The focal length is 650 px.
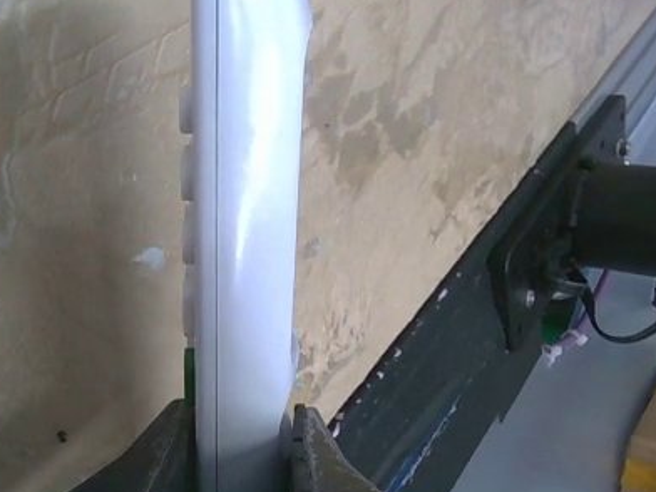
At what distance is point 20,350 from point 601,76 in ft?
1.41

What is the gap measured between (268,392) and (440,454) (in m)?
0.24

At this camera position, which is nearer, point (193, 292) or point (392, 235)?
point (193, 292)

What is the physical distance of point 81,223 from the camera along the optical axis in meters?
0.15

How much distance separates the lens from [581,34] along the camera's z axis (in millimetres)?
411

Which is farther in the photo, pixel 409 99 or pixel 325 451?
pixel 409 99

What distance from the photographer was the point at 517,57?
33.9cm

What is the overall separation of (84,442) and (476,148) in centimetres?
22.7

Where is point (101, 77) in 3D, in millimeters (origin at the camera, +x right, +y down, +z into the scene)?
(-52, -38, 148)

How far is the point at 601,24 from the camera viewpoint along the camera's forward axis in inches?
17.22

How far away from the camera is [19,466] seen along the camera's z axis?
0.14m

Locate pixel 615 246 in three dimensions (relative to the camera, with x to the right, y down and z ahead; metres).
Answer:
(0.160, 0.001, 0.378)

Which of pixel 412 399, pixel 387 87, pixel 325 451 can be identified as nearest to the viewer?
pixel 325 451

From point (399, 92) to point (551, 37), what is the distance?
6.26 inches

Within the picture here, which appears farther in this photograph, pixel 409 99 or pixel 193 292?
pixel 409 99

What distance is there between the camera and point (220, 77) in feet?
0.32

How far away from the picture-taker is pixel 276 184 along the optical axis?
0.10m

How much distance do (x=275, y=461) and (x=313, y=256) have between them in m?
0.11

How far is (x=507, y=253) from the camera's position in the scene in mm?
341

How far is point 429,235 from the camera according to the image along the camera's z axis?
0.962 ft

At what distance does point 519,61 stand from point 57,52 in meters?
0.26

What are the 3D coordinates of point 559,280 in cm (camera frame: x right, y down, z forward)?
(13.8, 2.1, 40.0)

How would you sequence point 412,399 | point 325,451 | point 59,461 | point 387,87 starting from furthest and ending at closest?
point 412,399, point 387,87, point 59,461, point 325,451
